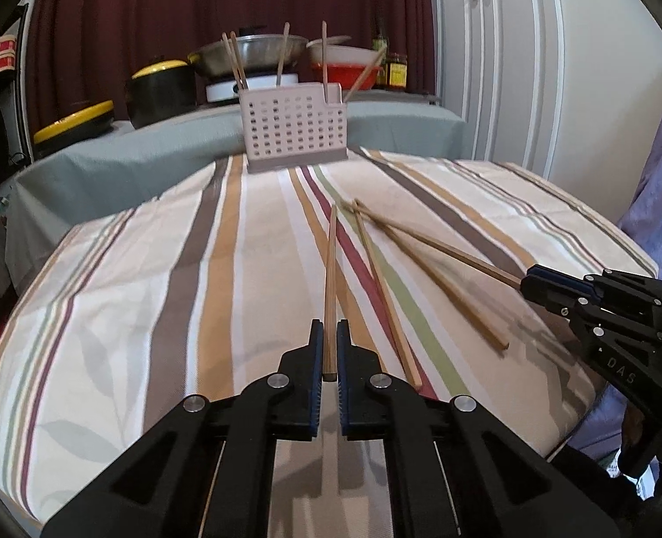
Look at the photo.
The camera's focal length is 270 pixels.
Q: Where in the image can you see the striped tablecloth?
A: (x=155, y=286)
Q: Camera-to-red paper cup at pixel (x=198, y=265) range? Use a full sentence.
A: I don't see a red paper cup.
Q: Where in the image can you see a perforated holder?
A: (x=294, y=127)
